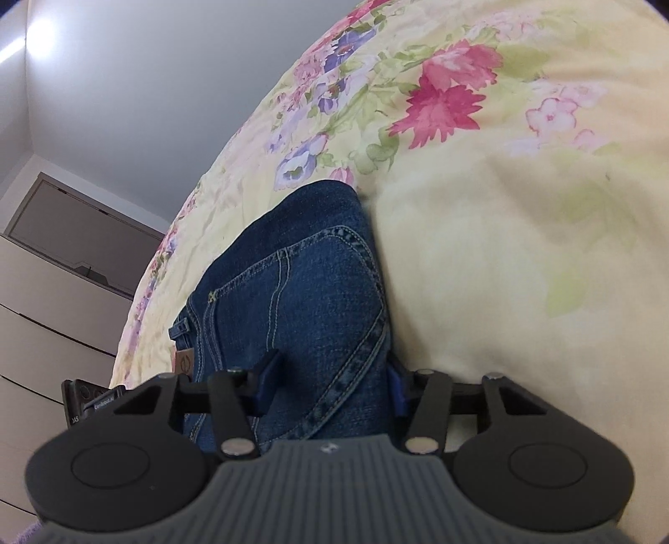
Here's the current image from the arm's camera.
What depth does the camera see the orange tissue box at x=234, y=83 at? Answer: no orange tissue box in view
Check whether the distance from the camera to the jeans at x=301, y=268 is below 10 centimeters. Answer: no
Depth reading at the spot at pixel x=516, y=235? Answer: ~10.4 centimeters
Compare the depth of the spot at pixel x=251, y=220 and the spot at pixel x=545, y=197. Which is farther? Answer: the spot at pixel x=251, y=220
